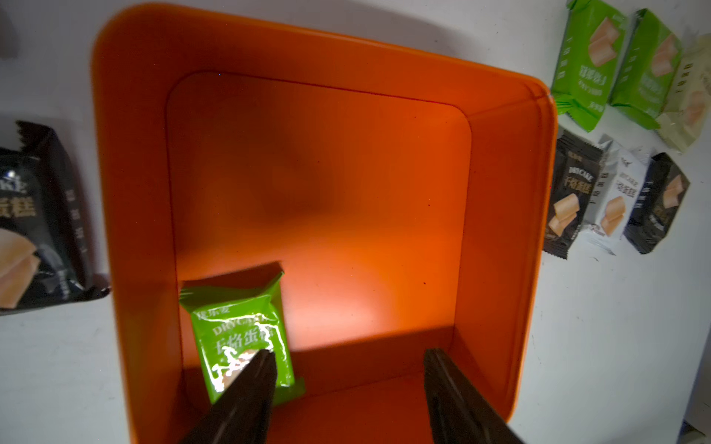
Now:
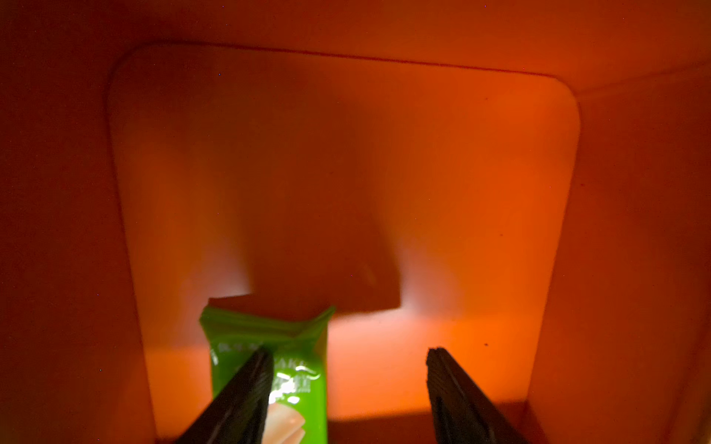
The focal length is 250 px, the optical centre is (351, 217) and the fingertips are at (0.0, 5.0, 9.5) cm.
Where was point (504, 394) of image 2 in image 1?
[439, 321]
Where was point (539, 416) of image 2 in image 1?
[464, 339]
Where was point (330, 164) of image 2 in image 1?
[317, 157]
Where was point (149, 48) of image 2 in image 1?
[198, 77]
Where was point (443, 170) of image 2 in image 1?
[390, 162]
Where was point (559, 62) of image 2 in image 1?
[456, 97]
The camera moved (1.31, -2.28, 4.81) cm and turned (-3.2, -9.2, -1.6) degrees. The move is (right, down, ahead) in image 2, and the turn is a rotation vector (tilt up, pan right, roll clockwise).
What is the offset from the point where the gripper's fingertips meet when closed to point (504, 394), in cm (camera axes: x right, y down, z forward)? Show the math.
Same point in image 1: (439, 321)
Lens distortion: small
Corrected for the turn = (439, 321) rotated by (3.2, 9.2, 1.6) degrees = (482, 315)
Shift in y = 315 − 394 = -79 px
Pixels from centre = 315 − 217 = 98 px
Depth = (focal length × move down − pixels from centre × move ahead) ÷ shift = (250 × (-2.28) − 98 × 4.81) ÷ (-79) = (-570 − 471.38) ÷ (-79) = -1041.38 ÷ (-79) = 13.2 cm
Right of the camera ≈ 8.1 cm
Down from the camera ≈ 8.8 cm
Offset = (right, down, depth) − fingertips = (8.1, 8.8, 13.2) − (0.0, 5.0, 9.5) = (8.1, 3.8, 3.7) cm
Would closing now pinch that exact spot? no
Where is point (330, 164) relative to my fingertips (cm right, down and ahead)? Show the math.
Same point in image 1: (317, 157)
Lens distortion: small
Corrected for the turn = (317, 157) rotated by (3.2, 9.2, 1.6) degrees = (359, 142)
Shift in x = 359 − 330 = 29 px
Pixels from centre = 359 − 351 = 8 px
Depth = (focal length × move right − pixels from centre × move ahead) ÷ shift = (250 × 1.31 − 8 × 4.81) ÷ 29 = (327.5 − 38.48) ÷ 29 = 289.02 ÷ 29 = 10.0 cm
Right of the camera = (x − centre x) × depth ÷ focal length = (330 − 351) × 10.0 ÷ 250 = -0.8 cm
Down from the camera = (y − centre y) × depth ÷ focal length = (164 − 217) × 10.0 ÷ 250 = -2.1 cm
Offset = (right, down, depth) − fingertips = (-0.8, -2.1, 10.0) − (0.0, 5.0, 9.5) = (-0.8, -7.1, 0.5) cm
Would closing now pinch that exact spot? no
